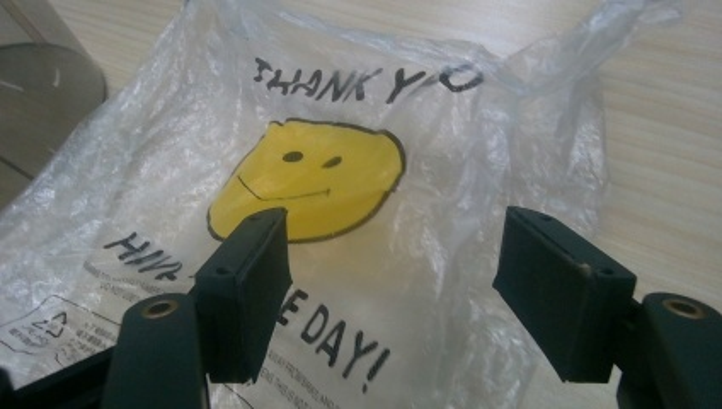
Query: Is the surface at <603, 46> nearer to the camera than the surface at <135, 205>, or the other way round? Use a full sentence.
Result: When the surface at <135, 205> and the surface at <603, 46> are compared by distance to the camera, the closer is the surface at <135, 205>.
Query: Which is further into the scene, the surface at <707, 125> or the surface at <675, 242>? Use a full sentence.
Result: Comparing the surface at <707, 125> with the surface at <675, 242>, the object at greater depth is the surface at <707, 125>.
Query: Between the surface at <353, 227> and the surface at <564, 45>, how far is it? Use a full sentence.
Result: A straight line from the surface at <564, 45> to the surface at <353, 227> would be 16.0 cm long.
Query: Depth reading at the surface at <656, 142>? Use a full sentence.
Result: The depth at the surface at <656, 142> is 17.5 cm.
